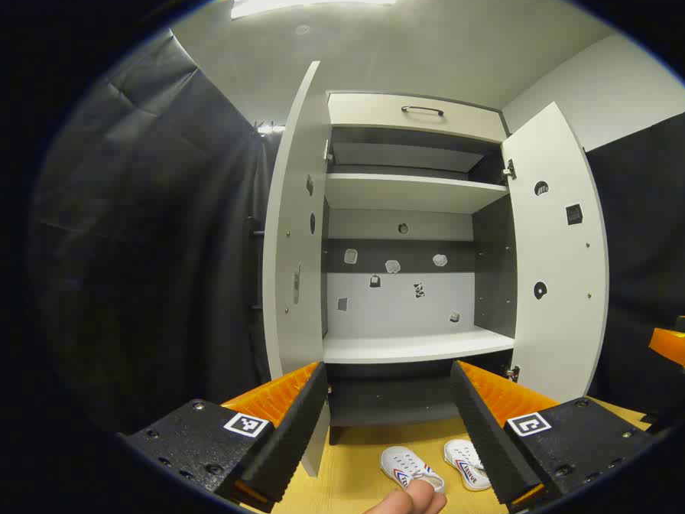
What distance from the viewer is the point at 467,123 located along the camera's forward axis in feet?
1.59

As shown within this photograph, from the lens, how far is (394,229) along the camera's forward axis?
2.404ft

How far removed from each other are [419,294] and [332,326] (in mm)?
298

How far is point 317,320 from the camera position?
0.42 metres

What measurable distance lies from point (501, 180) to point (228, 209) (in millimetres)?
951

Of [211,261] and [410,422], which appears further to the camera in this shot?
[211,261]

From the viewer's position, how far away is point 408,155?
64.9 cm

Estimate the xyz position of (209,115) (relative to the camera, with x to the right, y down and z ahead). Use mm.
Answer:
(-523, -573, 650)

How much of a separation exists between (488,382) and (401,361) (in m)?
0.38

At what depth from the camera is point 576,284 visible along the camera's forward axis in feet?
0.83

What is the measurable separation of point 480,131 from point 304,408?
27.50 inches

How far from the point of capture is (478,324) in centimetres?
65.1

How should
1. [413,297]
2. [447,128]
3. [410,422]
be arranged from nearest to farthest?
[410,422]
[447,128]
[413,297]

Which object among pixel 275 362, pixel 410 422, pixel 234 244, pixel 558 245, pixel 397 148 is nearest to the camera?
pixel 275 362

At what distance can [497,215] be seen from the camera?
0.54 meters

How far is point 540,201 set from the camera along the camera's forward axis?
1.152 ft

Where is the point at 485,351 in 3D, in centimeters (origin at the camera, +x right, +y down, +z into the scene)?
(30.2, 24.1, 43.1)

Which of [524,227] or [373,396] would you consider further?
[373,396]

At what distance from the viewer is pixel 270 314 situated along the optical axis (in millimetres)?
219

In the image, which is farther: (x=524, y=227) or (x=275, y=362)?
(x=524, y=227)

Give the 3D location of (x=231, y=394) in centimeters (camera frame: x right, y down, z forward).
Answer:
(-46.0, 58.4, 73.0)

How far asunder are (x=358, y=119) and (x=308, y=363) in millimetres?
595

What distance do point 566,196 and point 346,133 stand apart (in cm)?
53.0
